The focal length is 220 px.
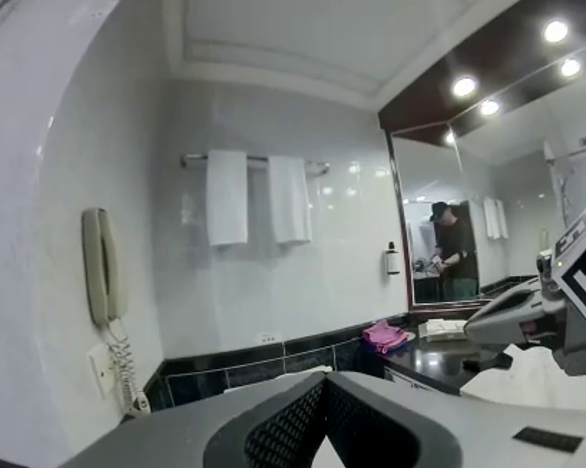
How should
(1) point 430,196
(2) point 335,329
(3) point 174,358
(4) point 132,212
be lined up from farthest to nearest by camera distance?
1. (1) point 430,196
2. (2) point 335,329
3. (3) point 174,358
4. (4) point 132,212

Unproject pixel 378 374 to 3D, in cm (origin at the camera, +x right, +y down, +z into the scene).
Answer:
(35.2, 59.0, 74.7)

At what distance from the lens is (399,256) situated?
38.26 inches

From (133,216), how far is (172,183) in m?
0.250

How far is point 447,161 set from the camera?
3.494 ft

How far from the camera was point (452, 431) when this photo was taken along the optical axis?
38 mm

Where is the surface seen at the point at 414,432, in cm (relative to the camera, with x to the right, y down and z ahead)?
(3.5, 5.9, 4.2)

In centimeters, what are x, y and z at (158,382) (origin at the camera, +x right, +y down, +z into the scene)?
(-45.3, 45.8, 55.6)

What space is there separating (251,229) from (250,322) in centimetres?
36.1

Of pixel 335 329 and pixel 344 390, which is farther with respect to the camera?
pixel 335 329

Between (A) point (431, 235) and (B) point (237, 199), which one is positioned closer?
(B) point (237, 199)

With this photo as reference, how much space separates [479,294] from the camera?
86.0 cm

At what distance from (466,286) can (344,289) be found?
2.249 ft

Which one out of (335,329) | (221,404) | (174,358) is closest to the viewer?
(221,404)

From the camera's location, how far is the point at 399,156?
116.9 centimetres

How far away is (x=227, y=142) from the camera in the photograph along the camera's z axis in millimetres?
902

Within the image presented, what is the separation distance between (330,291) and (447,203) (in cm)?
84.3

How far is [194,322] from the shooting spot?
2.401 feet

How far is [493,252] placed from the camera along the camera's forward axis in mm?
970

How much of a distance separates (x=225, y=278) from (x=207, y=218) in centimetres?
22.9

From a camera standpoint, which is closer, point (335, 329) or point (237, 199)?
point (237, 199)

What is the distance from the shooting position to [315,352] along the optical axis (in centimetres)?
83.5

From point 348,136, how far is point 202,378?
1.309 meters
